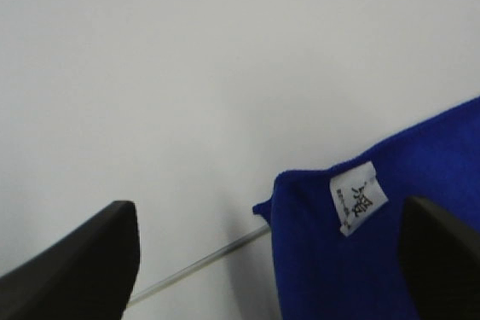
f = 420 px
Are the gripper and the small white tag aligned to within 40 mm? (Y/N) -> N.
